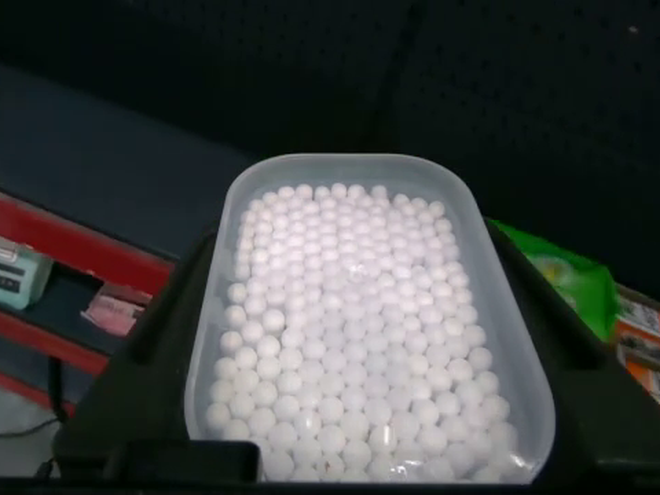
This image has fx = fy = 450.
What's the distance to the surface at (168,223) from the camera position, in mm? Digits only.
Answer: 385
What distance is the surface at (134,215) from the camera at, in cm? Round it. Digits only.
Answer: 38
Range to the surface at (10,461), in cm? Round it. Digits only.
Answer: 110
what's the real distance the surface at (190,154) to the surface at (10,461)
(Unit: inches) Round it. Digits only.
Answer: 45
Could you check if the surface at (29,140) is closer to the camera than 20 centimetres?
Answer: no
